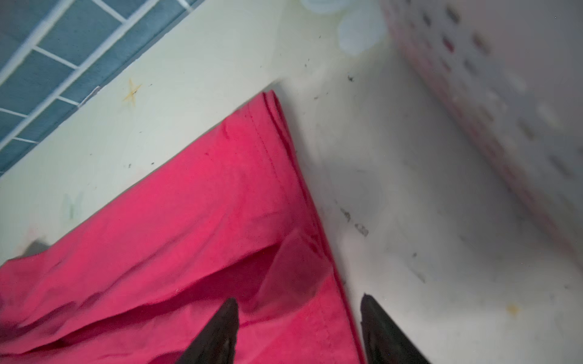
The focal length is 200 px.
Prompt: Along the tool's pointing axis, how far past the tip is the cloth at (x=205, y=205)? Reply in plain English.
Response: Along where the gripper points, the separation between its tips and the cloth at (x=205, y=205) is 3.0 inches.

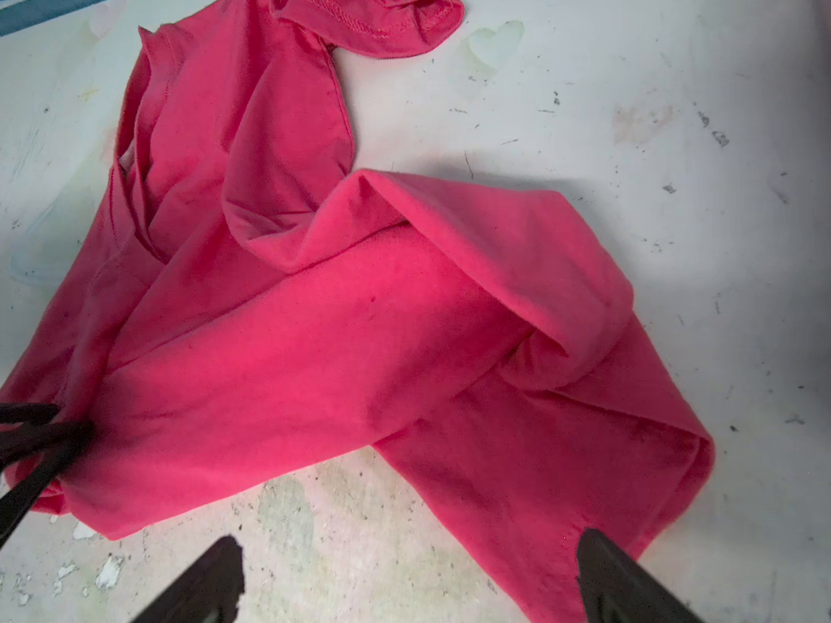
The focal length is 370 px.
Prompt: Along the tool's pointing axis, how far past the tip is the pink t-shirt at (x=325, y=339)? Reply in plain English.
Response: Along where the gripper points, the separation between its tips and the pink t-shirt at (x=325, y=339) is 4.0 inches.

